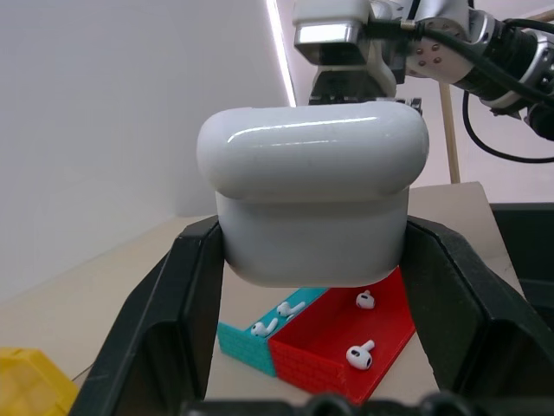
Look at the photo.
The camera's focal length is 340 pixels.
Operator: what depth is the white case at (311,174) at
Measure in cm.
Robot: 7.4 centimeters from the camera.
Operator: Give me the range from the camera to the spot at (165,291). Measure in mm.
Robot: That's 64 millimeters.
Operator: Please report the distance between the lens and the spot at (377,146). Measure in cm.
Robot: The spot at (377,146) sits about 7.1 centimeters away.
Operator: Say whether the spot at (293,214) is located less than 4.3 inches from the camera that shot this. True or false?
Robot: true
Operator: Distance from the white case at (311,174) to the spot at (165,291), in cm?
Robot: Straight line: 3.8 centimeters.
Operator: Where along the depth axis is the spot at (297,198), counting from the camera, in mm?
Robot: Depth: 79 millimeters.
